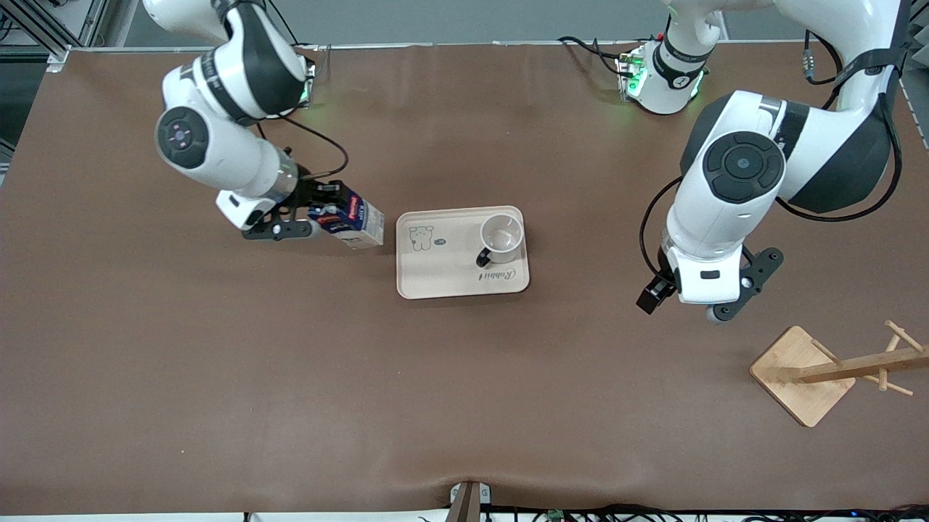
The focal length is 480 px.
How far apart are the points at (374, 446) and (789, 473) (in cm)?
83.7
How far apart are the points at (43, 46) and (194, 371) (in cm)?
106.4
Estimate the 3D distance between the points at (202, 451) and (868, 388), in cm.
140.4
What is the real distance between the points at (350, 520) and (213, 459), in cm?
31.5
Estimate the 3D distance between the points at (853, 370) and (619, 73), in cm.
87.8
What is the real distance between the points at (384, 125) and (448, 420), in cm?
76.6
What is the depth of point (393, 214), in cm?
117.8
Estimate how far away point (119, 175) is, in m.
1.24
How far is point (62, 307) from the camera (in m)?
1.11
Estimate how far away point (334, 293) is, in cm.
110.9
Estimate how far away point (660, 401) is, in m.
1.01
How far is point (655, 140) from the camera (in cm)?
123.8
